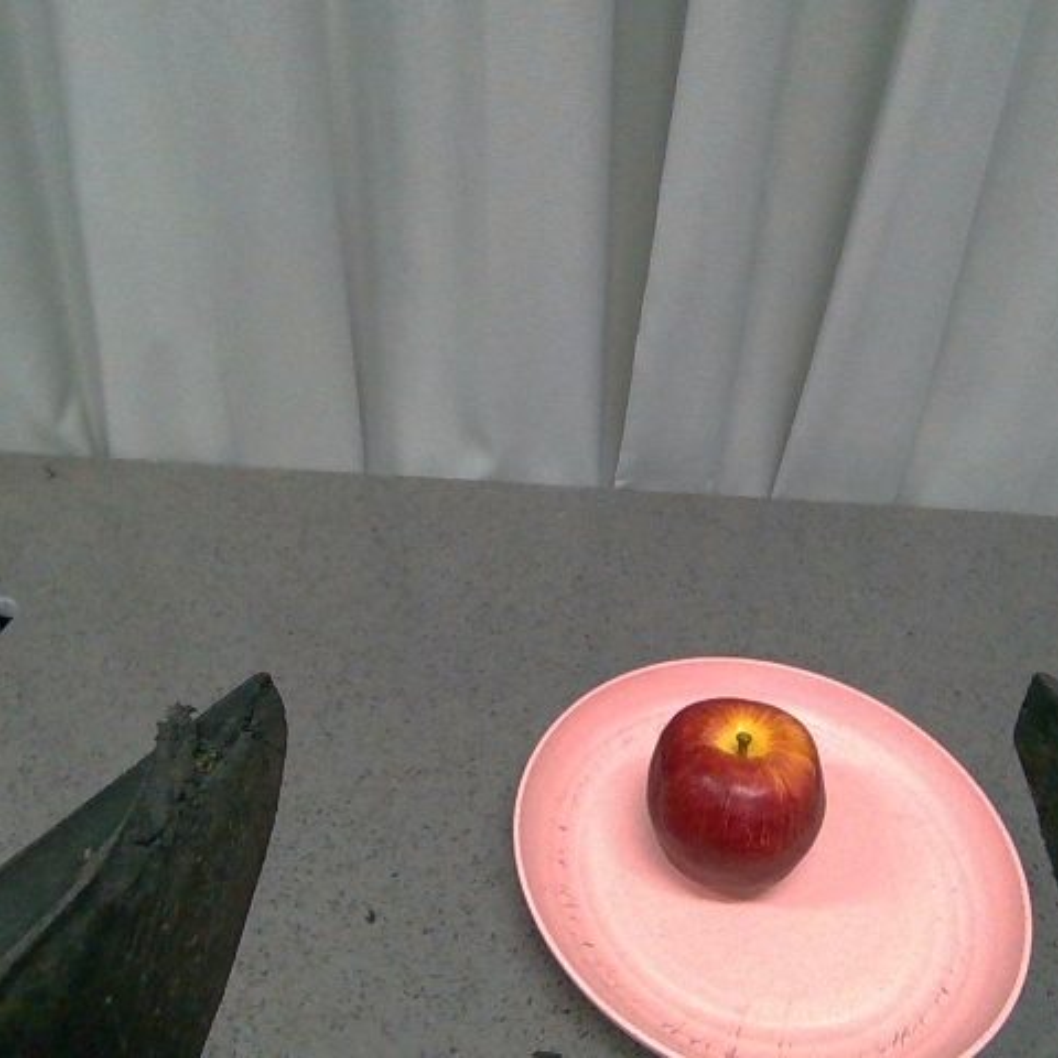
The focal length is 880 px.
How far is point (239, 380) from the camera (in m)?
0.67
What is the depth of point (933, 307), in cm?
61.1
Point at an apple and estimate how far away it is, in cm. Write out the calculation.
Position in the image: (735, 794)
Edge pixels: (719, 892), (751, 700)
Size in the image = √((751 − 719)² + (892 − 700)²) = 195 px
Real size ≈ 8.2 cm
Distance from the camera = focal length × real size / size in the image = 880 × 8.2 / 195 = 37.0 cm
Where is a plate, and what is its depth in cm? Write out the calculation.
Position in the image: (893, 946)
Edge pixels: (516, 858), (1017, 858)
Size in the image = 1017 − 516 = 501 px
Real size ≈ 22.4 cm
Distance from the camera = focal length × real size / size in the image = 880 × 22.4 / 501 = 39.3 cm
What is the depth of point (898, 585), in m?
0.62
